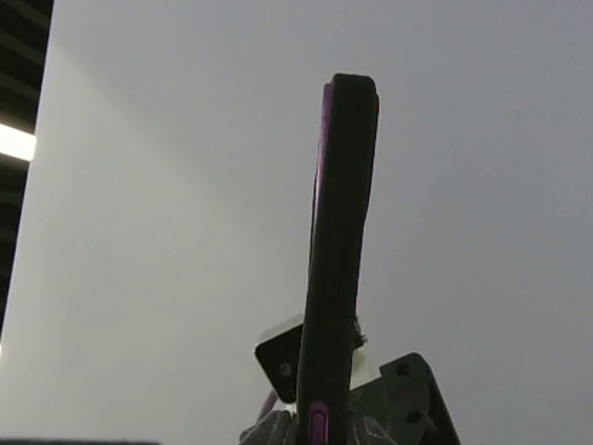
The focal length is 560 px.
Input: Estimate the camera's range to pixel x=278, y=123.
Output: about 64.1 cm
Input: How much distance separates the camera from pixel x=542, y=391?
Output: about 60.3 cm
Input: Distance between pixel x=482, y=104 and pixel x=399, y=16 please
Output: about 13.4 cm
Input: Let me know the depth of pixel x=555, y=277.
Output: about 60.1 cm
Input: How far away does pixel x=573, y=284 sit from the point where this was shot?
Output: about 60.0 cm
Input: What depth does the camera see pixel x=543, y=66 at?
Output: about 59.6 cm
